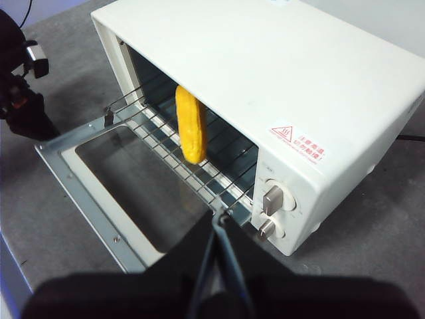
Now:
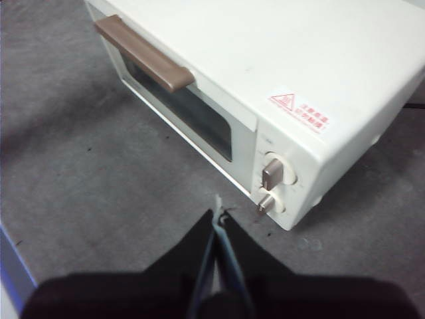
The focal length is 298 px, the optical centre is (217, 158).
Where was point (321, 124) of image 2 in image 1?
[318, 155]
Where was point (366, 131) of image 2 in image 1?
[361, 162]
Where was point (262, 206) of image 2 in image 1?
[263, 231]
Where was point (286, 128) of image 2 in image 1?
[286, 158]
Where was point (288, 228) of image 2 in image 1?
[288, 254]
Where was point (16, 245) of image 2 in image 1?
[21, 265]
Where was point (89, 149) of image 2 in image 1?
[95, 171]
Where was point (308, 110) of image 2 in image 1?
[305, 142]
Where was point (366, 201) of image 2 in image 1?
[363, 228]
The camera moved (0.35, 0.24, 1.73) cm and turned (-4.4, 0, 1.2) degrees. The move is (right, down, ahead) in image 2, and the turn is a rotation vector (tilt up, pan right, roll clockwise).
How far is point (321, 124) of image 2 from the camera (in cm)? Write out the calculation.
Same point in image 1: (318, 155)
Lens distortion: small
With the camera's turn undone = (318, 155) rotated by (4.4, 0, -1.2) degrees = (318, 130)
Disparity in y = 130 - 124 = 6 px, too small to triangulate
Depth by eye ≈ 22.9 cm
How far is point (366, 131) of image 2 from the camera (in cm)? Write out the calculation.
Same point in image 1: (361, 162)
Lens distortion: small
With the camera's turn undone = (361, 162) rotated by (4.4, 0, -1.2) degrees = (361, 136)
Disparity in x = 361 - 366 = -5 px, too small to triangulate
Depth by eye ≈ 25.9 cm
